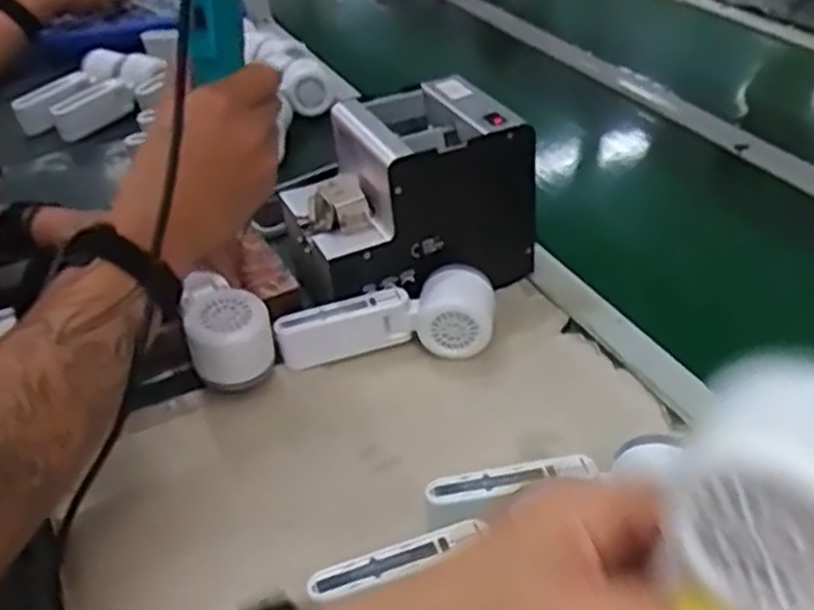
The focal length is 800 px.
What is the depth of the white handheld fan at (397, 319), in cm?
63.2
